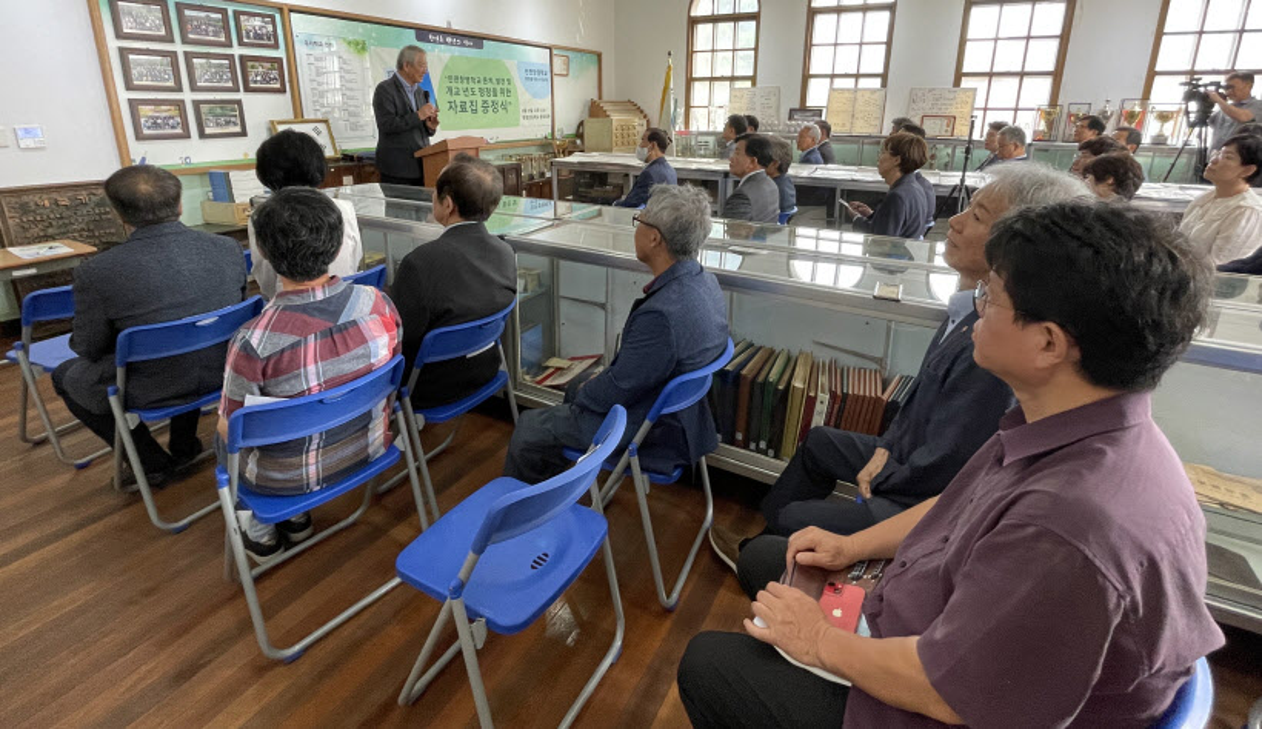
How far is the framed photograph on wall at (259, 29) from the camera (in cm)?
500.4
